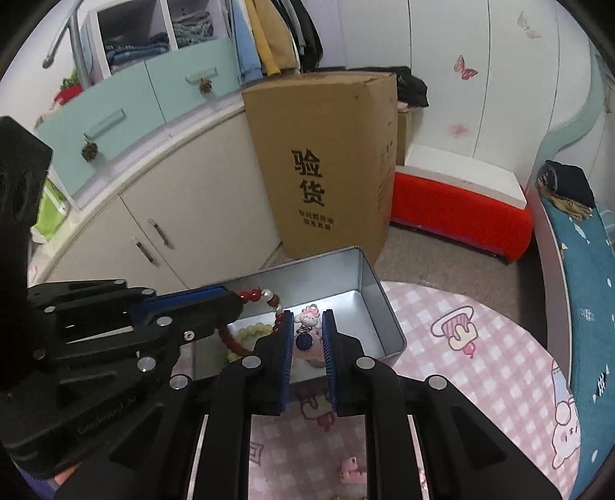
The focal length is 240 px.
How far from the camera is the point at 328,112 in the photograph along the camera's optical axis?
1.831ft

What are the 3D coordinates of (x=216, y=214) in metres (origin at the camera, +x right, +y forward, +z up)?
(-0.319, 0.773, 0.150)

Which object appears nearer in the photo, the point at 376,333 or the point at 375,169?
the point at 376,333

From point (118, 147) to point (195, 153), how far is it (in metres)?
0.248

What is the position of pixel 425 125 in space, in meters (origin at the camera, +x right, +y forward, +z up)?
(0.627, 1.019, 0.708)

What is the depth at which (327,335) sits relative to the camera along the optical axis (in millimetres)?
99

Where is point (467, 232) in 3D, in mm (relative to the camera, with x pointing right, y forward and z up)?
(778, 970, 126)

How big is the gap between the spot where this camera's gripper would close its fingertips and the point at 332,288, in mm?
101

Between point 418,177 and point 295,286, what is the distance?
0.982 m

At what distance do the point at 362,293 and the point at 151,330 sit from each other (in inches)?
7.51

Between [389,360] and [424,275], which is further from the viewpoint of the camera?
[424,275]

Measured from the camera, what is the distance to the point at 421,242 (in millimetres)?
1158

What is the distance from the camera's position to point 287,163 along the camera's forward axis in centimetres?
78.2

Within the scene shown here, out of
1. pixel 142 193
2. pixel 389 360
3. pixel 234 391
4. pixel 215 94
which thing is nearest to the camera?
pixel 234 391

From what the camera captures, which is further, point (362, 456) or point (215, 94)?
point (215, 94)

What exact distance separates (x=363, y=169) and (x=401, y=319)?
558 millimetres

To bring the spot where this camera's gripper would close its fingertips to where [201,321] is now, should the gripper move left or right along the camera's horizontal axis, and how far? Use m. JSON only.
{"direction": "left", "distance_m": 0.051}

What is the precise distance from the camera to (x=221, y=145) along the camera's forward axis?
68.2cm

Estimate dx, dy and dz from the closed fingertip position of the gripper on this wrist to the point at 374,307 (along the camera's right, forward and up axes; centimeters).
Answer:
(5.4, 6.4, -0.5)

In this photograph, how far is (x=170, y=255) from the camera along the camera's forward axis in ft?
2.124

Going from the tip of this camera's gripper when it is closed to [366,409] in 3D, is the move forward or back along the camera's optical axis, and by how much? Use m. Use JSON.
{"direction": "back", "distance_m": 0.063}

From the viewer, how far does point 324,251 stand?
105.0cm

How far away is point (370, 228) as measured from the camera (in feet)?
2.752

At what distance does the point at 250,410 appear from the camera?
65 millimetres

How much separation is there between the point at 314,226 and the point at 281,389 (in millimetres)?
914

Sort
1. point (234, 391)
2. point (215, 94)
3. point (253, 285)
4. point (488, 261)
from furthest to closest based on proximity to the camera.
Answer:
point (488, 261) > point (215, 94) > point (253, 285) > point (234, 391)

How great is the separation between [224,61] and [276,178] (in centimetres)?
52.7
